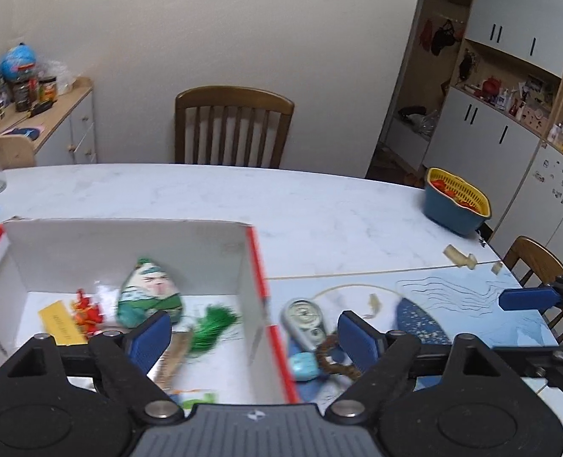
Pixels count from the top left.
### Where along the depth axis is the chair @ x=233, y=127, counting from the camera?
~120.0cm

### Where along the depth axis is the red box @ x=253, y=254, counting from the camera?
~29.2cm

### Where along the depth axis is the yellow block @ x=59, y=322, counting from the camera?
~24.9cm

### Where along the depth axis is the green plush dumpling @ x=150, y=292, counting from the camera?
~28.4cm

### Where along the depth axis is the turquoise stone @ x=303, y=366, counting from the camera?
~29.7cm

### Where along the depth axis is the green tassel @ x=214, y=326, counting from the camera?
~32.7cm

